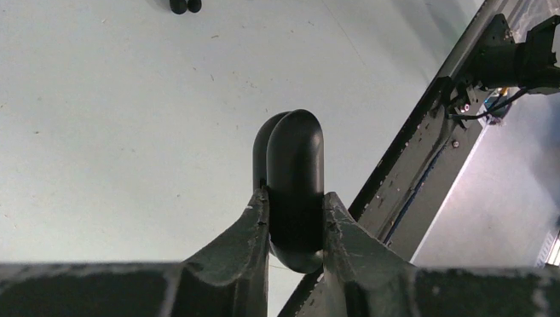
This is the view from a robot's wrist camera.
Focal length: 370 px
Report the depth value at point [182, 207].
Approximately 337 mm.
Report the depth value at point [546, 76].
Approximately 442 mm.
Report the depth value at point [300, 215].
Approximately 137 mm.
